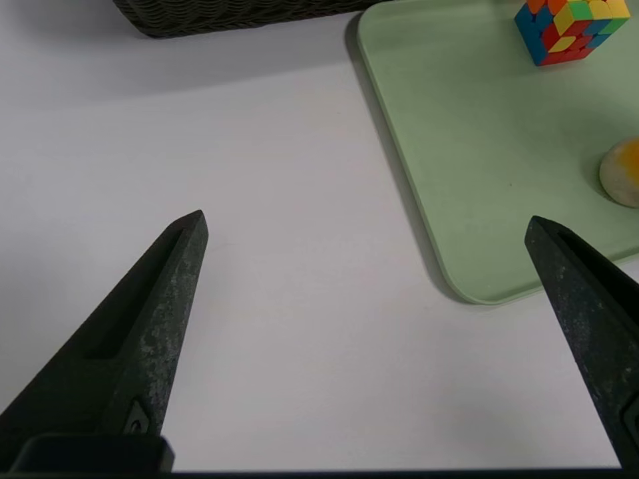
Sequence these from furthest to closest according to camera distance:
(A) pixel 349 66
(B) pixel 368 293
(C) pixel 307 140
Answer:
(A) pixel 349 66, (C) pixel 307 140, (B) pixel 368 293

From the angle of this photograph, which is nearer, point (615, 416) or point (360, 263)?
point (615, 416)

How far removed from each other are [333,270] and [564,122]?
0.249m

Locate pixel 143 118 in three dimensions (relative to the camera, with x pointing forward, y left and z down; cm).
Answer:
(32.1, 12.9, -9.0)

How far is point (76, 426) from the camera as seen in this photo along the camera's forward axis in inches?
2.53

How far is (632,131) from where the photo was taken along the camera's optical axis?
0.375 metres

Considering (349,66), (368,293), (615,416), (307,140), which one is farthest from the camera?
(349,66)

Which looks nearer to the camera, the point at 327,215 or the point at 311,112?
the point at 327,215

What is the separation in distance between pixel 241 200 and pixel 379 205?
10.2cm

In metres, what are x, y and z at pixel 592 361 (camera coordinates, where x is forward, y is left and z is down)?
(0.093, -0.061, 0.027)

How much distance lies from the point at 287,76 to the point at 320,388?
24.0 cm

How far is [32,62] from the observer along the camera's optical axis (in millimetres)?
322

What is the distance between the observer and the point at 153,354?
0.086 meters

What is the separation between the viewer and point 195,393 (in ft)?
0.891

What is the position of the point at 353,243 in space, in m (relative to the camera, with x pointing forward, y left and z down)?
(0.313, -0.025, 0.003)

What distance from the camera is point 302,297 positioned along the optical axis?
29.7 centimetres

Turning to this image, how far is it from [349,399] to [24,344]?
206 mm

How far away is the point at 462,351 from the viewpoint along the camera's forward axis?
30.0 cm

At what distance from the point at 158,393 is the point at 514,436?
11.02 inches

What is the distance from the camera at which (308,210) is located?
31.6 centimetres

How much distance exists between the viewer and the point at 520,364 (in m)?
0.302

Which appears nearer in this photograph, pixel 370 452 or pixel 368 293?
pixel 370 452

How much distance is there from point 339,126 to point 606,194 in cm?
23.3
